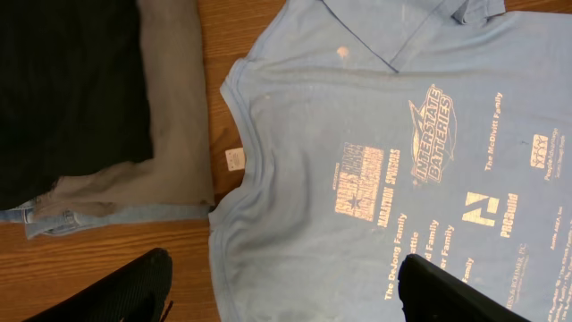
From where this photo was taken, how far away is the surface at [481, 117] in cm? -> Roughly 36.6 cm from the viewpoint.
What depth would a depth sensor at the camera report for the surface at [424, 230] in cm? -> Approximately 37.0 cm.
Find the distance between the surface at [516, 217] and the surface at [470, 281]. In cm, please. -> I'd say 10.0 cm.
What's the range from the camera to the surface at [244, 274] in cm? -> About 37.4 cm from the camera.
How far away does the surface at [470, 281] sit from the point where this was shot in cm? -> Maybe 37.2 cm.
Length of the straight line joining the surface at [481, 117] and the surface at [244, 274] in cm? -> Roughly 36.3 cm.
